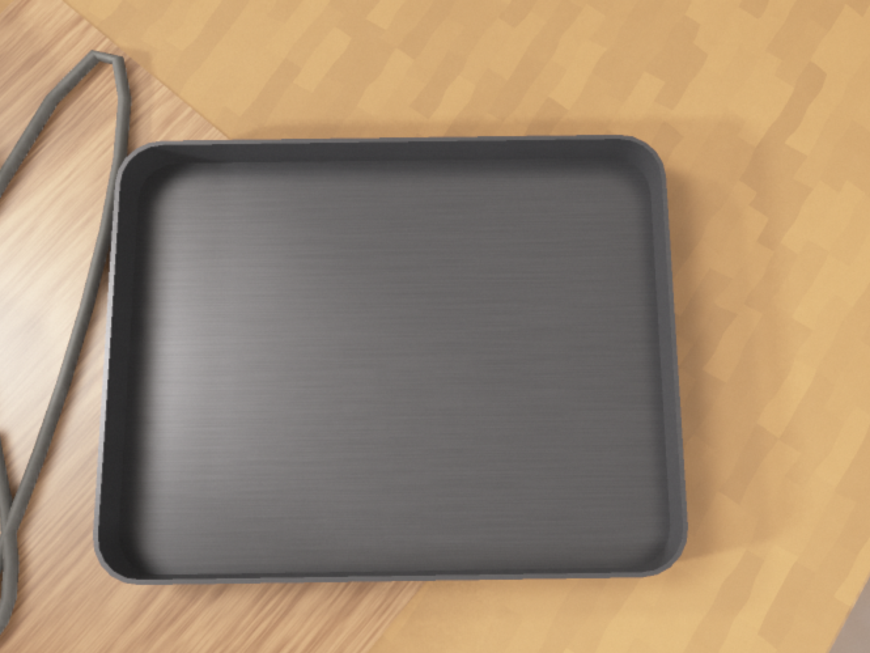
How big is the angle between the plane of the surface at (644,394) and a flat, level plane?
around 0 deg
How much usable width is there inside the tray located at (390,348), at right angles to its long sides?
around 16.9 centimetres
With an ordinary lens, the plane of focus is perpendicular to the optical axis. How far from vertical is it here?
around 78 deg
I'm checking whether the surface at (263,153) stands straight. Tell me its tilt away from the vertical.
around 0 deg
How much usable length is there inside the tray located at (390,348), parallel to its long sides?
around 21.6 centimetres
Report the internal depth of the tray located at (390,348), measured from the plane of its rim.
around 1.8 centimetres
